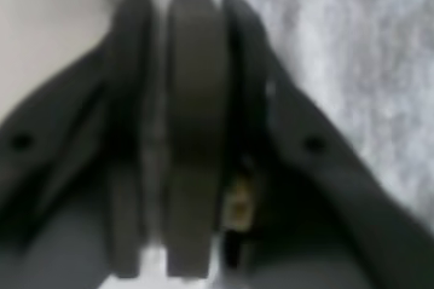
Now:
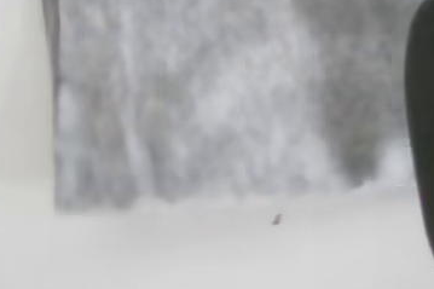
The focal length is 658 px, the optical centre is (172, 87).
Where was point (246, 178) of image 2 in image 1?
out of view
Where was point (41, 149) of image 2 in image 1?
out of view
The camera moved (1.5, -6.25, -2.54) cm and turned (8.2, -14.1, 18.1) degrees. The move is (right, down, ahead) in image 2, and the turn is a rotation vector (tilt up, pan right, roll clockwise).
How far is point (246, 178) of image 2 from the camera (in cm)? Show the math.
Match in image 1: out of view, so can't triangulate
Depth ≈ 16.6 cm
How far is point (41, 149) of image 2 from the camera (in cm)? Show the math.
Match in image 1: out of view, so can't triangulate
Depth ≈ 17.6 cm
